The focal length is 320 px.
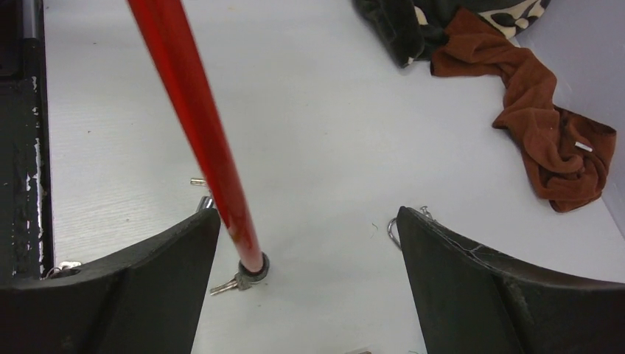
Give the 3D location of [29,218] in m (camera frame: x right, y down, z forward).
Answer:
(-0.245, 0.035, 0.274)

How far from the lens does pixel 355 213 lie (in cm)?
36.3

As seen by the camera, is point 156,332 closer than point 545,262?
Yes

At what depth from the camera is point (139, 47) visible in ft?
1.182

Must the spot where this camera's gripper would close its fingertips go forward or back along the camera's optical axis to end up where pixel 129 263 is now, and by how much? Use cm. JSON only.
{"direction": "back", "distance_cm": 6.7}

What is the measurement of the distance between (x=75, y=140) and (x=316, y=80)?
10.77 inches

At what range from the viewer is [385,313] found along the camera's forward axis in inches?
13.11

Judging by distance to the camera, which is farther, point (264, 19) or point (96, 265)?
point (264, 19)

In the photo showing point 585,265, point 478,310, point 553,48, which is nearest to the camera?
point 478,310

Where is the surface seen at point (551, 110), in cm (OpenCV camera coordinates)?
(35.8, -10.1, 46.9)

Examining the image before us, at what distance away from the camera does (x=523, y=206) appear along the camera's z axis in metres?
0.436

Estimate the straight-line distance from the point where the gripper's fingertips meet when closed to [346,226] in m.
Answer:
0.212

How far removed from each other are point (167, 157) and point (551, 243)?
19.56 inches

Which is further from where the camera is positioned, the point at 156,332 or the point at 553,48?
the point at 553,48

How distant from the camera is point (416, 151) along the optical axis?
417 millimetres

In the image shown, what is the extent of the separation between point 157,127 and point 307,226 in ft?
0.626

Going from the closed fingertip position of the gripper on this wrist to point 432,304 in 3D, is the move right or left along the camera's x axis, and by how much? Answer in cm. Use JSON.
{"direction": "right", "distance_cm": 4.2}

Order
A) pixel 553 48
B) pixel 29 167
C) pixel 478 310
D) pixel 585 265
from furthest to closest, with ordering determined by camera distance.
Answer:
pixel 553 48 > pixel 585 265 > pixel 29 167 > pixel 478 310

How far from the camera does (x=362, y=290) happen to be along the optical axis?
0.334 meters

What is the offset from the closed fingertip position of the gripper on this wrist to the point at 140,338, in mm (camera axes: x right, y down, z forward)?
(-42, 24, -69)

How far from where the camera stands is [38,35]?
1.093ft

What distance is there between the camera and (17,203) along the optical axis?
276 mm

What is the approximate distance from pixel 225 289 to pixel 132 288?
23.8 cm

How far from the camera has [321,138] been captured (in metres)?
0.385

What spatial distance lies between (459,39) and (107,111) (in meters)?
0.464

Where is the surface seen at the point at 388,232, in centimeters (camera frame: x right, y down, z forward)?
(8.8, 6.3, 36.6)

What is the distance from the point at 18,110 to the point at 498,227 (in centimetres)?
54.9
